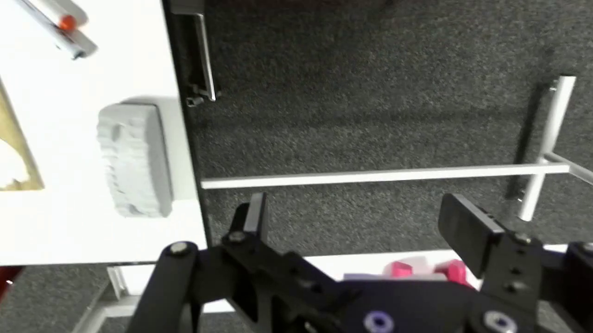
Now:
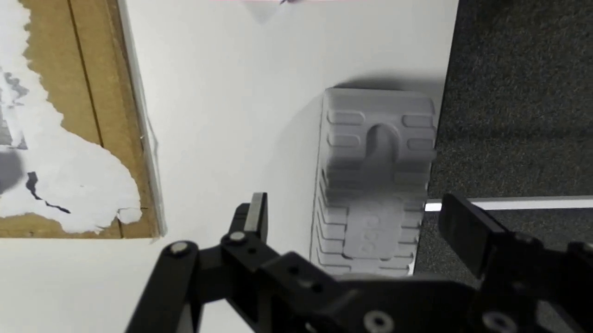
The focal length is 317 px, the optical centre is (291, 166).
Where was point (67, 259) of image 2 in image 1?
out of view
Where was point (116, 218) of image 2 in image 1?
[11, 178]
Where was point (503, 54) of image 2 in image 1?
[392, 50]
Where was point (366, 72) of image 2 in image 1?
[134, 94]
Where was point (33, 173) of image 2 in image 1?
out of view
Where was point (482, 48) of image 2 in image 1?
[374, 45]
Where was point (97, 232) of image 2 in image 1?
[1, 187]
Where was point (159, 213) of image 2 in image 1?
[37, 174]
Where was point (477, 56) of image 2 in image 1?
[371, 51]
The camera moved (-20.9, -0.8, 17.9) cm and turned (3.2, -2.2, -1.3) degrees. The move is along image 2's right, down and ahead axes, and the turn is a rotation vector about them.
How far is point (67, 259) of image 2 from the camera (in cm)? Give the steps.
In image 1: out of view, so can't triangulate
Estimated depth ≈ 24.9 cm
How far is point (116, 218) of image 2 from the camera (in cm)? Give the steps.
In image 1: (11, 178)
Lens distortion: small
With the camera's turn undone = (11, 178) rotated by (-3.2, 2.2, 1.3) degrees = (31, 189)
Parallax in x = 31 - 116 = -85 px
Pixels from centre = 31 - 291 = -260 px
Depth = (focal length · move right - pixels from centre · move ahead) / parallax = (317 · (-20.9) - (-260) · 17.9) / (-85) = (-6625.3 - (-4654)) / (-85) = -1971.3 / (-85) = 23.2 cm
